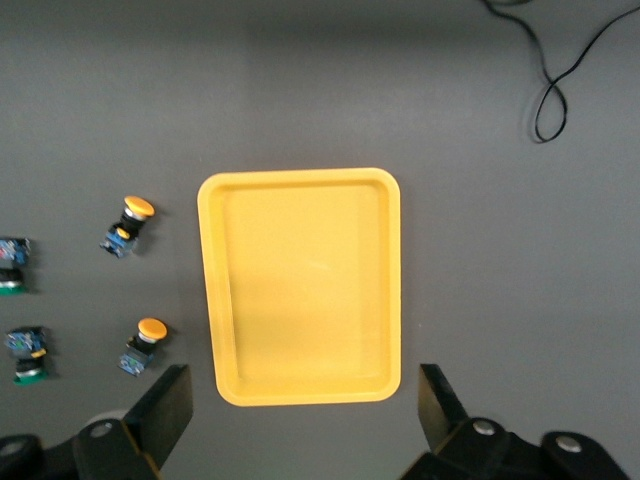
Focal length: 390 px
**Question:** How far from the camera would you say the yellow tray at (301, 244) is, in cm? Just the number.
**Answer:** 54.3

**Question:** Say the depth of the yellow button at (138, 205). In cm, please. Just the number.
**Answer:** 51.5

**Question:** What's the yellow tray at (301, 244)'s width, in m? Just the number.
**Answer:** 0.261

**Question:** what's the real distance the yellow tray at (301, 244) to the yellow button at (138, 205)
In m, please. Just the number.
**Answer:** 0.224

